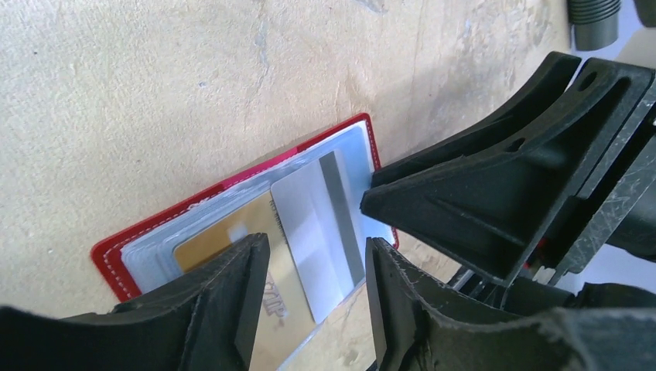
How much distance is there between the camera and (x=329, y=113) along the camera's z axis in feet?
0.634

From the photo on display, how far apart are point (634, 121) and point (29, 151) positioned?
0.211 meters

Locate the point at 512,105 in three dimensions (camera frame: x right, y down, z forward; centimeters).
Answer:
(9.8, -4.4, 18.0)

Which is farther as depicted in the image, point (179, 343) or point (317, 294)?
point (317, 294)

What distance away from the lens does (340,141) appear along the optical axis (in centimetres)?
19.8

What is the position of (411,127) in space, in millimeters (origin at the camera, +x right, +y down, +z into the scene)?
(57, -43, 242)

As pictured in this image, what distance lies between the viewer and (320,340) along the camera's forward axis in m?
0.216

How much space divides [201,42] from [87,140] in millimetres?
60

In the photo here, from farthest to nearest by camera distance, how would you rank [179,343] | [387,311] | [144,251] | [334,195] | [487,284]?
[487,284], [334,195], [144,251], [387,311], [179,343]

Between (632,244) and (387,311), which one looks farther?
(632,244)

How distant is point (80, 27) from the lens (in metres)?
0.117

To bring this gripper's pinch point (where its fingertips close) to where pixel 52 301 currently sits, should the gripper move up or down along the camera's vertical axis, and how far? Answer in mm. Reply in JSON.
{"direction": "down", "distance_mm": 18}

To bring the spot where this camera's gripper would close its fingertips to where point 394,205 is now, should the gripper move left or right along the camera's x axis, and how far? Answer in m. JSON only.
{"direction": "right", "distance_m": 0.040}

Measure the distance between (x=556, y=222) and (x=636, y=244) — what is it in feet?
0.115

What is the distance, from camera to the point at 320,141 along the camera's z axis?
18.7cm

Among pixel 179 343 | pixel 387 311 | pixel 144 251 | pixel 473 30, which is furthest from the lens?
pixel 473 30

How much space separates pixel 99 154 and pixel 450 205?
152 mm

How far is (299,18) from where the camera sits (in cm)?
17.2

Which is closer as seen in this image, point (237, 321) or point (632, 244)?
point (237, 321)

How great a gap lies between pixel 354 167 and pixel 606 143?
12.4cm

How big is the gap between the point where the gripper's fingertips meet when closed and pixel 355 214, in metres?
0.074

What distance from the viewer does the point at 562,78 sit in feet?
0.549

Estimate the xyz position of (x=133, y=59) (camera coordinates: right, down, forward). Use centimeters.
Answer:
(-7.7, -4.9, 12.9)

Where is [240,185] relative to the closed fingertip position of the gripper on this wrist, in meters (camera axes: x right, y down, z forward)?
(-0.038, -0.025, 0.015)

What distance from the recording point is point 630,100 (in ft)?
0.376

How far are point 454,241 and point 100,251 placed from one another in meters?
0.158

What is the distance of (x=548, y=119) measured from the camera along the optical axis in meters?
0.134
